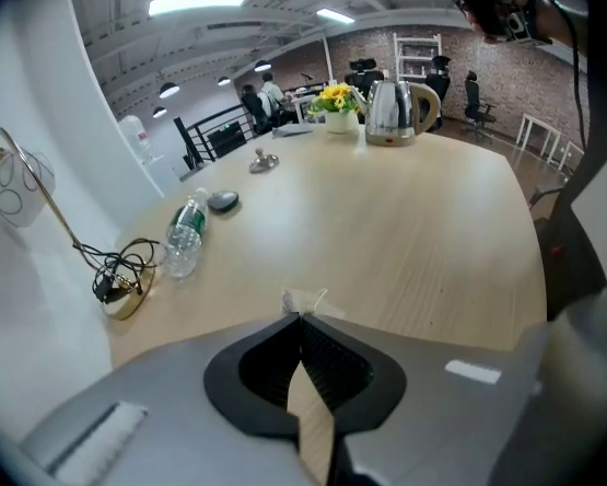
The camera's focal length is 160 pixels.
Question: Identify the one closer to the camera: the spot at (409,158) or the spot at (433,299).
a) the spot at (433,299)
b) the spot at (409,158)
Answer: a

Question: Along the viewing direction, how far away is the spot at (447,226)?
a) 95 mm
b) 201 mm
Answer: b

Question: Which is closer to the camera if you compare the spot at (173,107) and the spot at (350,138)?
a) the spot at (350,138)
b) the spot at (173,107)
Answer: a

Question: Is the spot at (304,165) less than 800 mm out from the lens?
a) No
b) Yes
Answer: b

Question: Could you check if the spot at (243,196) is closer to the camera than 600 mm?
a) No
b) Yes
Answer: b

